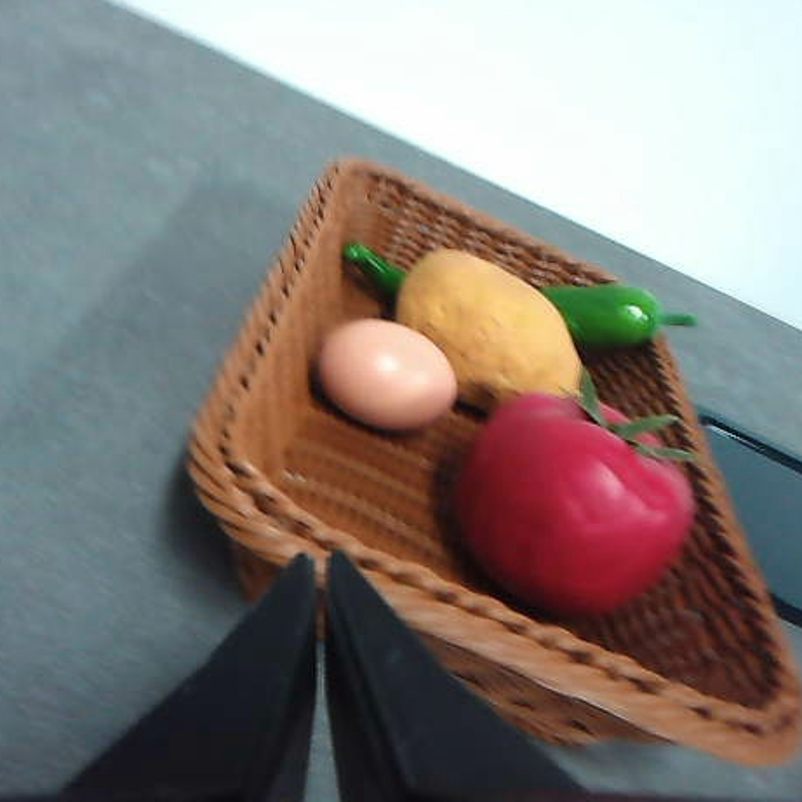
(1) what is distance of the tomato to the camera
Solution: roughly 25 centimeters
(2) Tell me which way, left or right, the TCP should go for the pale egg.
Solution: right
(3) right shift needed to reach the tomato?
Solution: yes
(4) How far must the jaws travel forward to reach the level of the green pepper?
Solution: roughly 28 centimeters
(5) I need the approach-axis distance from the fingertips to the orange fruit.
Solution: roughly 22 centimeters
